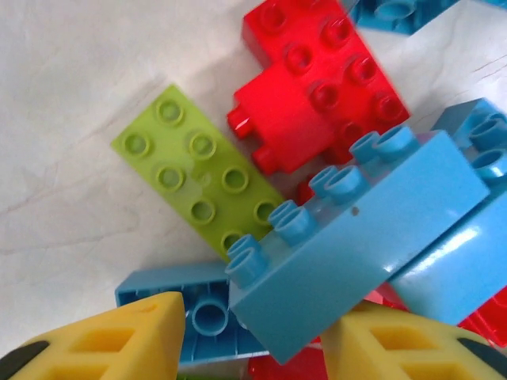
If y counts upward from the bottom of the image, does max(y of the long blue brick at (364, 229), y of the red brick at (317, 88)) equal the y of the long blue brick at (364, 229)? no
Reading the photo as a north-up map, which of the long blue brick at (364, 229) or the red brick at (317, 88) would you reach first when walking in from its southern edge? the long blue brick
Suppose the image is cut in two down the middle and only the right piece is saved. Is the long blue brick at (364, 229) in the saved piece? yes
